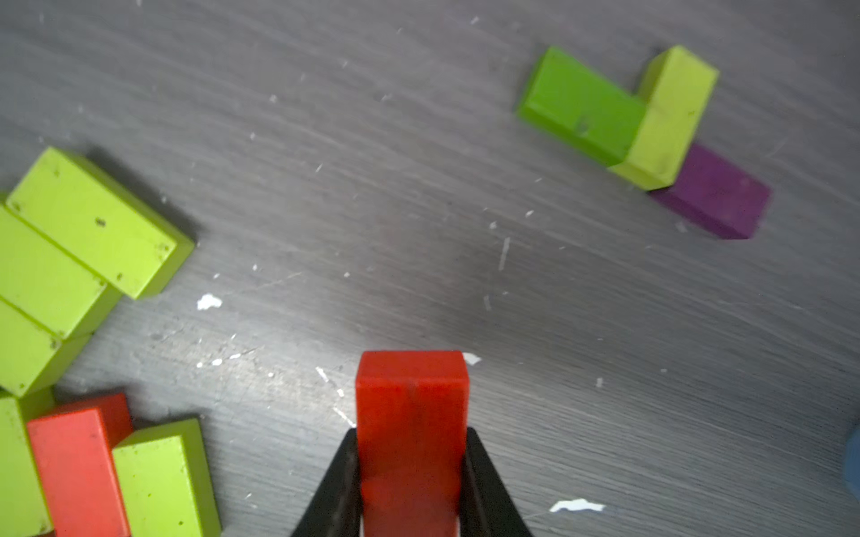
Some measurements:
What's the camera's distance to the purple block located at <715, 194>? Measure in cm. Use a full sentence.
Along the camera's viewing axis, the purple block located at <715, 194> is 15.6 cm out.
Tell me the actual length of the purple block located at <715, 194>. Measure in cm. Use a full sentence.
Along its longest axis, the purple block located at <715, 194> measures 5.0 cm.
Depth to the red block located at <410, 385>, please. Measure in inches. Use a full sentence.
The red block located at <410, 385> lies at roughly 2.8 in from the camera.
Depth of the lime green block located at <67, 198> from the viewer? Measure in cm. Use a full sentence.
The camera sees the lime green block located at <67, 198> at a depth of 12.2 cm.
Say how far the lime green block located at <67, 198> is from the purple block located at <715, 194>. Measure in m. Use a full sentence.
The actual distance between the lime green block located at <67, 198> and the purple block located at <715, 194> is close to 0.299 m.
